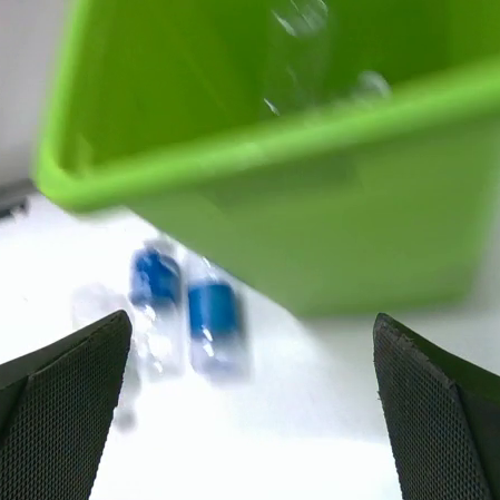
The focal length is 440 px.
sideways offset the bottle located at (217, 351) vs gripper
The lateral shift required before the jaws line up with the bottle located at (217, 351) is 6.0 cm left.
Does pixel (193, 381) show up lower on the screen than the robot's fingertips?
Yes.
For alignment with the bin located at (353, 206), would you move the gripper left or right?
To line up with the bin located at (353, 206), the gripper must shift right.
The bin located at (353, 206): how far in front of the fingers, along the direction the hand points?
The bin located at (353, 206) lies ahead of the gripper tips, along the gripper axis, by 12.8 cm.
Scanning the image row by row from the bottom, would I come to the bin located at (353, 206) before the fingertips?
No.
